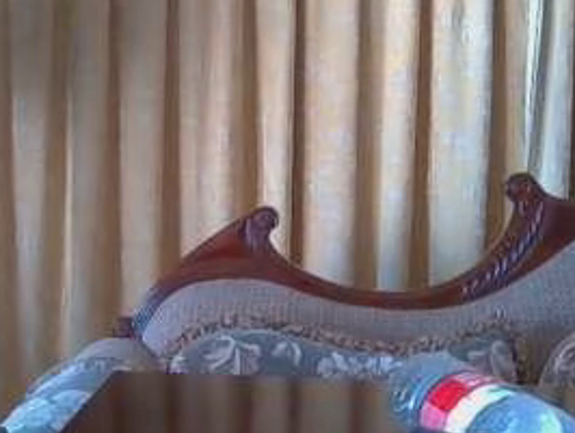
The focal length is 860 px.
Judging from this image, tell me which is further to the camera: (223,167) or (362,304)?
(223,167)

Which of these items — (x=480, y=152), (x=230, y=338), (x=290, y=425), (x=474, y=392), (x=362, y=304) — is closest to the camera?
(x=474, y=392)

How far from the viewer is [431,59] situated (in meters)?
2.445

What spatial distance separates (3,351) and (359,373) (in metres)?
1.272

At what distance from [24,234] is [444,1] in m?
1.362

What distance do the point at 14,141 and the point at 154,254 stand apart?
534 millimetres

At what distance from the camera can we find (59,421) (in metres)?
1.246

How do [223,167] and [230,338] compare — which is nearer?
[230,338]

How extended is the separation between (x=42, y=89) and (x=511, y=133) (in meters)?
1.330

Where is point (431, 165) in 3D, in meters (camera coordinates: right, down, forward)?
(0.393, -0.140, 2.464)

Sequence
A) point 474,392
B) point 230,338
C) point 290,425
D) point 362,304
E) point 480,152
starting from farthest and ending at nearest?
point 480,152, point 362,304, point 230,338, point 290,425, point 474,392

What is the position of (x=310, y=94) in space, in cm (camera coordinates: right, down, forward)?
(5.7, -34.2, 244.0)

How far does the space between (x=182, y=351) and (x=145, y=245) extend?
0.846 m

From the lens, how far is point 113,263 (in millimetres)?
2504

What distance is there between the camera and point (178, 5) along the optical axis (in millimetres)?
2438

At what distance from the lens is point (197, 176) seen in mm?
2468

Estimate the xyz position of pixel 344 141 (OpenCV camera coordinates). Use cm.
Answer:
(15.2, -20.6, 243.0)

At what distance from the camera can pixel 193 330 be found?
1.722 meters

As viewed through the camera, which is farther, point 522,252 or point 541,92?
point 541,92

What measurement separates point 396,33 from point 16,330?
139.3 cm

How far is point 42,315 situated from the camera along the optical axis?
8.208 ft

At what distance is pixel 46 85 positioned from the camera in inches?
96.12

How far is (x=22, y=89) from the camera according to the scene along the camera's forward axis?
2.439 m
